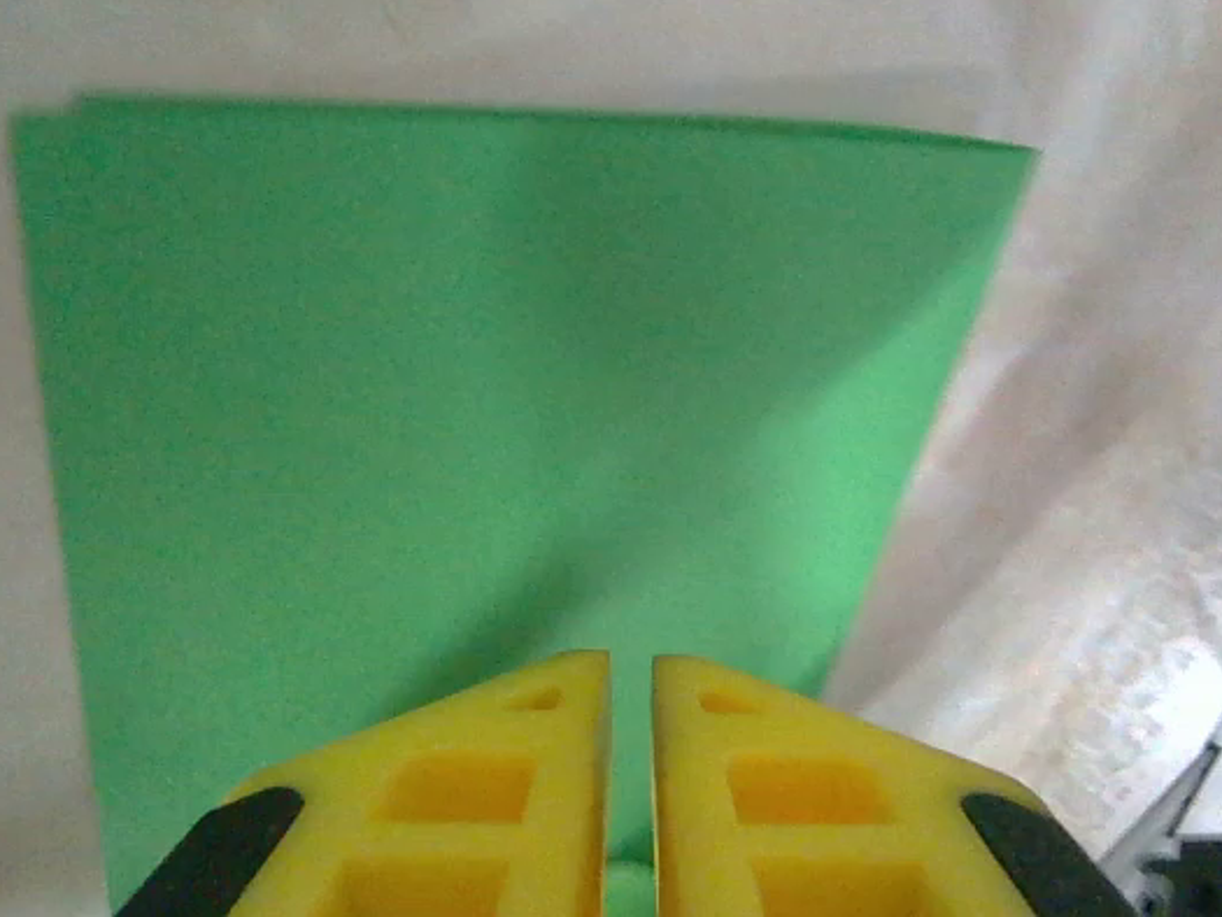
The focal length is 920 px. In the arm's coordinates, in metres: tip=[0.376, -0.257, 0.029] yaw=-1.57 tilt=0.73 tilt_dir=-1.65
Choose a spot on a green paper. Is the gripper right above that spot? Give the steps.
Green paper: pixel (431, 399)
Going straight down, the gripper lands at: (573, 646)
Error right in the picture ≈ -0.013 m
Error up in the picture ≈ 0.037 m
Picture right, in the arm's axes = (cos(yaw), sin(yaw)) = (cos(-1.57), sin(-1.57)) = (0.001, -1.000)
Picture up, in the arm's axes = (-sin(yaw), cos(yaw)) = (1.000, 0.001)
Move = error right × picture right + error up × picture up = -0.013 × (0.001, -1.000) + 0.037 × (1.000, 0.001) = (0.037, 0.013) m
Target = tip + move = (0.376, -0.257) + (0.037, 0.013) = (0.413, -0.244) m
Distance to move = √(0.037² + 0.013²) = 0.039 m
Lined up (within 0.02 m)? 0.039 ≥ 0.02, so no
